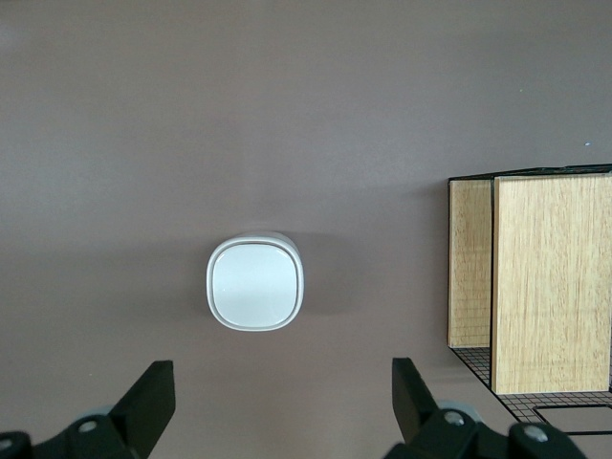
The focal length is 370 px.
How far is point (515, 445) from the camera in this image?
0.09 m

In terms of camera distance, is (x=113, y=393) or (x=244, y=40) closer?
(x=244, y=40)

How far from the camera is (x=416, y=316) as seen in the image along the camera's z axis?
2.132 feet

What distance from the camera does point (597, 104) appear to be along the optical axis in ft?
2.03

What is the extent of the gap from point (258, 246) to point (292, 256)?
0.05m

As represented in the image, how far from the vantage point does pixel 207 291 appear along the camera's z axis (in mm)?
502

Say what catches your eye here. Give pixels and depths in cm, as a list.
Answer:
- trash can (254, 282): 50.0 cm
- crate (535, 277): 47.5 cm

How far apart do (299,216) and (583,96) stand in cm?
52.3

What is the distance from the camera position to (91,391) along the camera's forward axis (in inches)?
25.76

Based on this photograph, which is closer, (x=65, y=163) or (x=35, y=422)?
(x=65, y=163)

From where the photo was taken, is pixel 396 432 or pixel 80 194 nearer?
pixel 80 194

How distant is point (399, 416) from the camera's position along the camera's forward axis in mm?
124

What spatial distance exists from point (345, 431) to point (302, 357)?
0.535ft

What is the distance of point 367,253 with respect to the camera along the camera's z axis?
25.14 inches

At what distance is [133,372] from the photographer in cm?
65.2

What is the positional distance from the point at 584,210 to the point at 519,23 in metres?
0.35

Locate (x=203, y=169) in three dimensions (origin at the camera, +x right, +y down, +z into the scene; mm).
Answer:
(-181, -102, 622)

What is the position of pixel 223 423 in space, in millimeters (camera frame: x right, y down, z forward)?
(-158, 350, 664)
